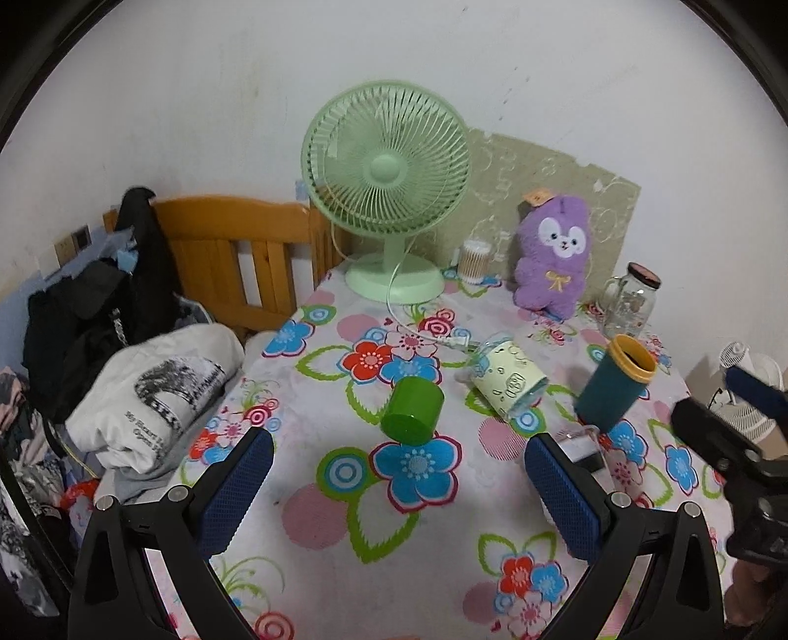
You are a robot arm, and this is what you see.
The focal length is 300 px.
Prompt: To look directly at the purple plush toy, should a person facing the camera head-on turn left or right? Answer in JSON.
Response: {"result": "left"}

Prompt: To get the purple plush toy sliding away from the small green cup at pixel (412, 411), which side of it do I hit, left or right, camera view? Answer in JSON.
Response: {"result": "left"}

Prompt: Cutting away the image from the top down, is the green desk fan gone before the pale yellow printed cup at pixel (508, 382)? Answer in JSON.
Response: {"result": "yes"}

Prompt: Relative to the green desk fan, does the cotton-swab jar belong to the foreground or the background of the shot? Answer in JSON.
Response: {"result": "the background"}

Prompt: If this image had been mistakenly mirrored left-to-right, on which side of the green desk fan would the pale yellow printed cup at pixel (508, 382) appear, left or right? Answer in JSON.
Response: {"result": "left"}

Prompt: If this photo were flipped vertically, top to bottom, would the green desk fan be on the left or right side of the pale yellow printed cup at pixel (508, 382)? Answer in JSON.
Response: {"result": "left"}

